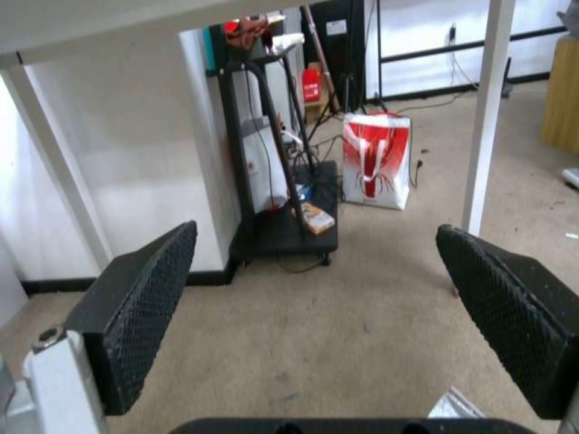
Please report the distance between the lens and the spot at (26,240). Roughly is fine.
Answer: 114 cm
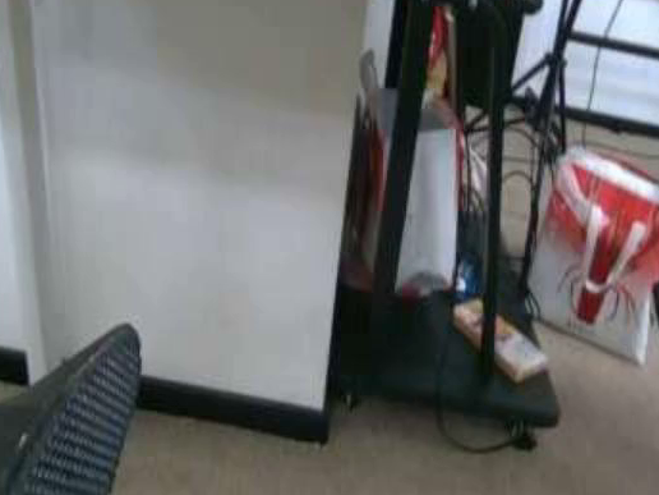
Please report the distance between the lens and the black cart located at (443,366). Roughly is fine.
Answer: 111 cm
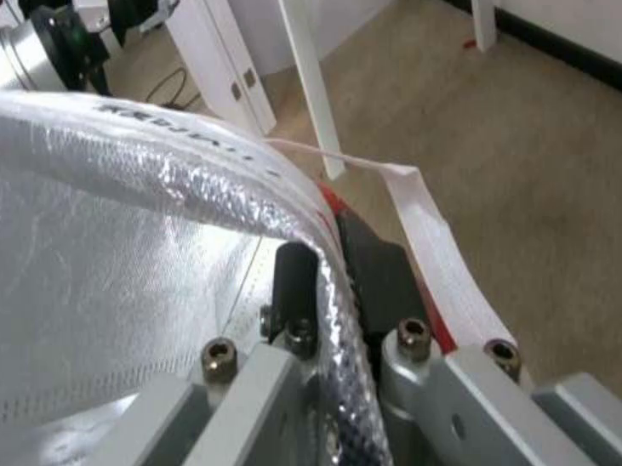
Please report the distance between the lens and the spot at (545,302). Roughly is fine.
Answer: 78 cm
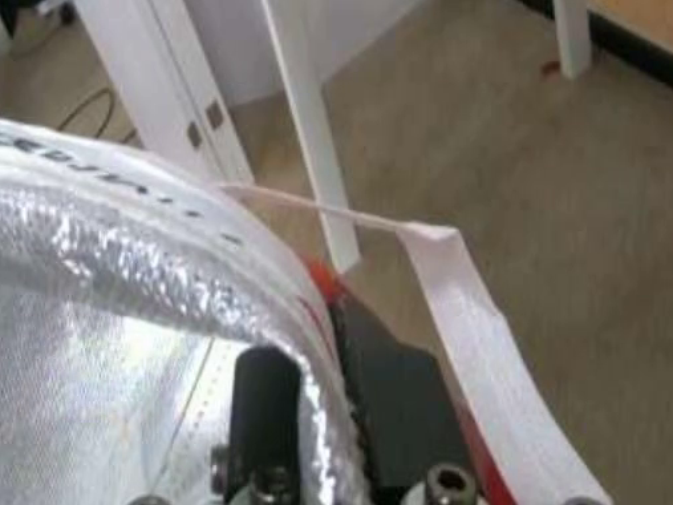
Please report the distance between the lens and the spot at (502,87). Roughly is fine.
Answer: 133 cm
